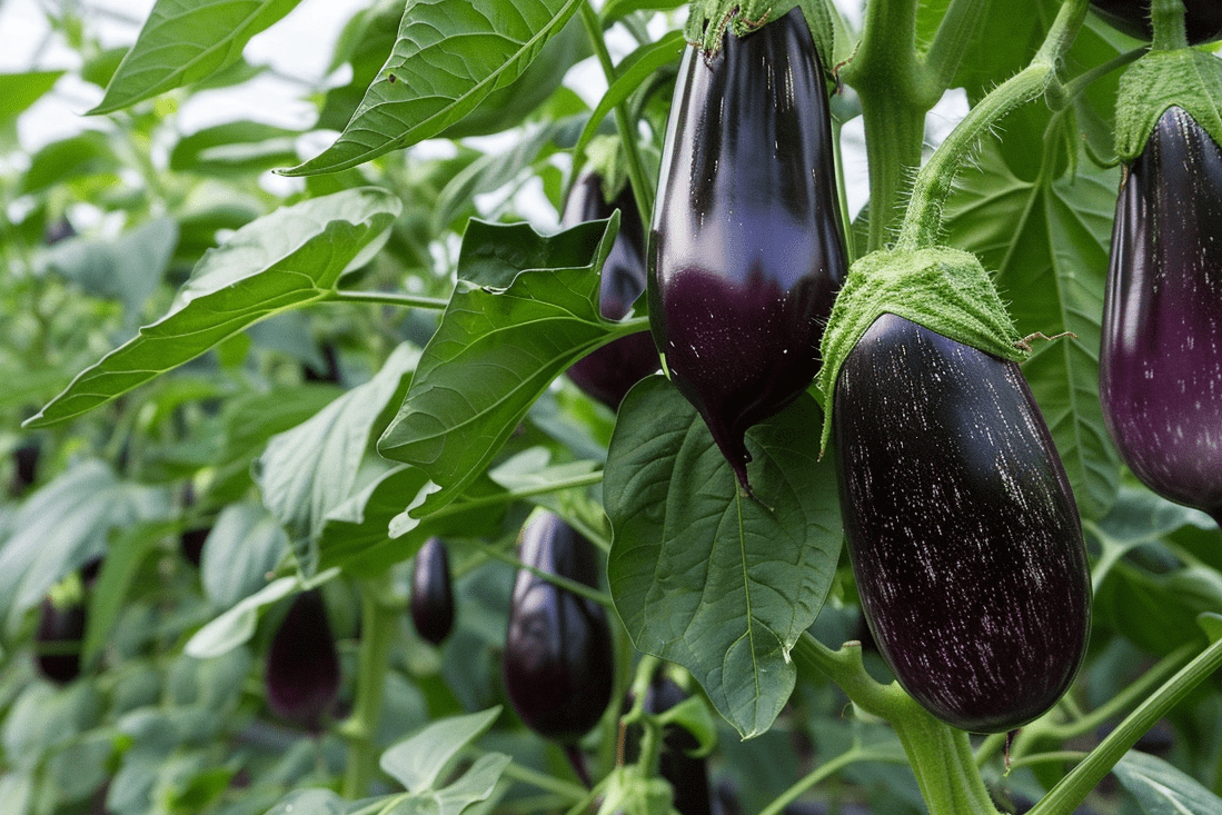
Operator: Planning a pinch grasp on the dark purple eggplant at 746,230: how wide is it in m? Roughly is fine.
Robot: 0.06
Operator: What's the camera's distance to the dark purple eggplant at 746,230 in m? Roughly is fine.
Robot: 0.45
